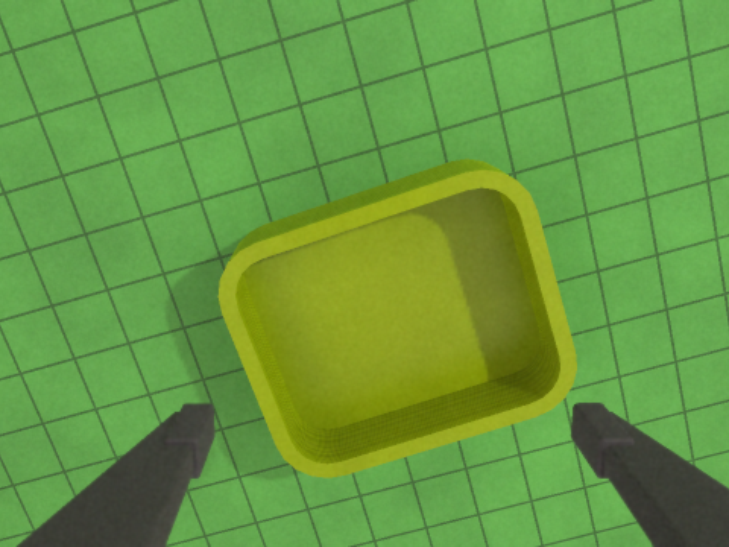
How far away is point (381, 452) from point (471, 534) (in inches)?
2.73

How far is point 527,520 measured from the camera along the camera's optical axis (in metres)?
0.283

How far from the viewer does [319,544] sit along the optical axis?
283 millimetres

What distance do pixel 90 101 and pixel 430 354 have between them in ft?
0.472

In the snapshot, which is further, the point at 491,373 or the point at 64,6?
the point at 491,373

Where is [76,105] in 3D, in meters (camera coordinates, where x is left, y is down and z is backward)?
(0.094, -0.055, -0.234)

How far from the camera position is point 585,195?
0.248 metres

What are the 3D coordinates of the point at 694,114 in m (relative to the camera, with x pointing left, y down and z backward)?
(-0.109, -0.052, -0.242)

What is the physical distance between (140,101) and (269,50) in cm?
4.5

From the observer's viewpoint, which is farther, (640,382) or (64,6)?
(640,382)

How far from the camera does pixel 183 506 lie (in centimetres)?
27.6

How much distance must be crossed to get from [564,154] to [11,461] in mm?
229

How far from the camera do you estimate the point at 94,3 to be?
22.6 centimetres

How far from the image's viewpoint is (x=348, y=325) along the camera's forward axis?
0.836 ft

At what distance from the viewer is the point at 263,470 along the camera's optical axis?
273 millimetres

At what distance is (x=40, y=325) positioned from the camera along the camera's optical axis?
0.254 metres
